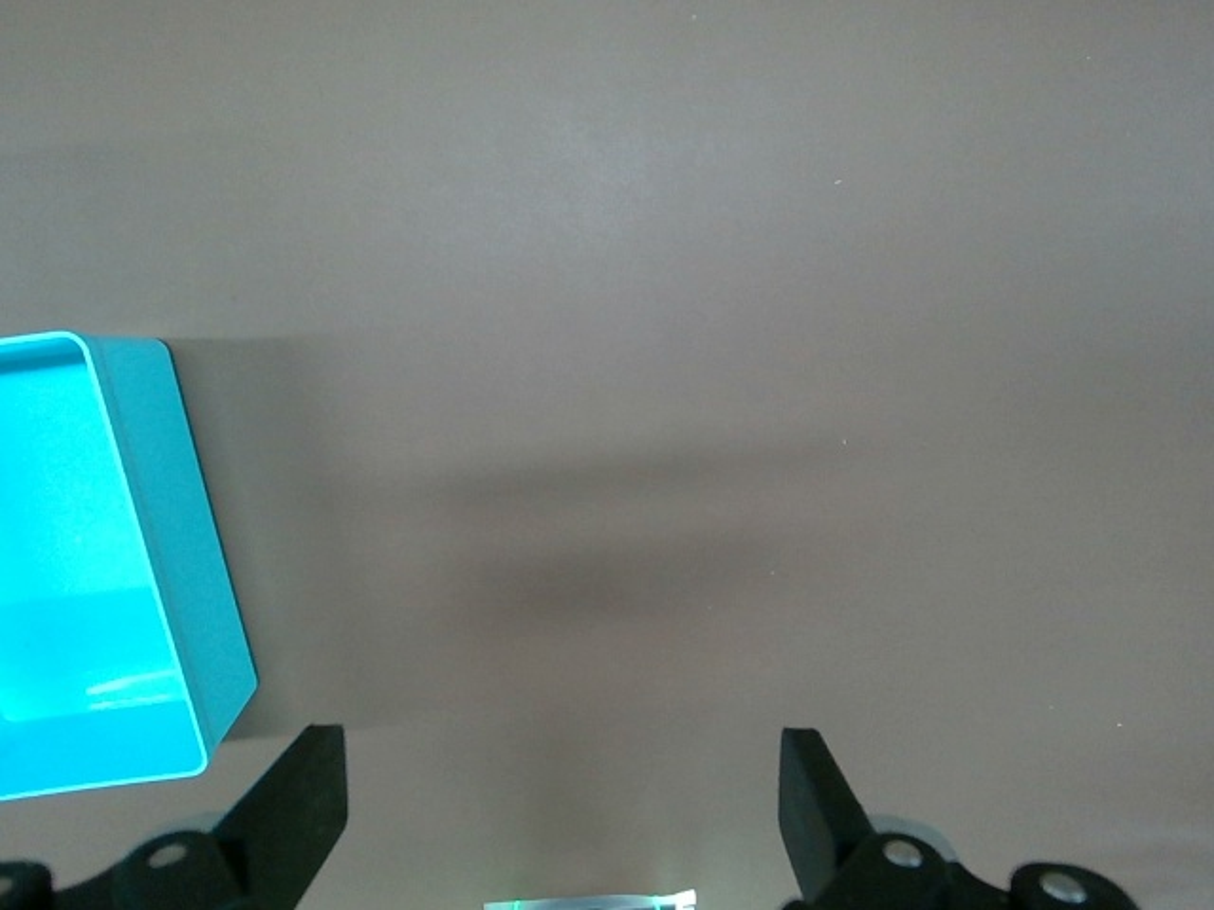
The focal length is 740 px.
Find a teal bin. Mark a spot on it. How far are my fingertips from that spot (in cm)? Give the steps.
Where the fingertips would meet: at (566, 740), depth ≈ 16.4 cm
Teal bin: at (128, 677), depth ≈ 62.5 cm
Forward = object depth − fingertip depth = 62.5 − 16.4 = 46.1 cm
Right of the fingertips ≈ -40.6 cm
Down from the fingertips ≈ 12.2 cm
Distance = √(forward² + right² + down²) = √(46.1² + (-40.6)² + 12.2²) = 62.6 cm
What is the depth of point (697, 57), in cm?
51.3
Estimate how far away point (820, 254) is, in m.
0.545
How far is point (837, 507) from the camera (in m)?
0.591
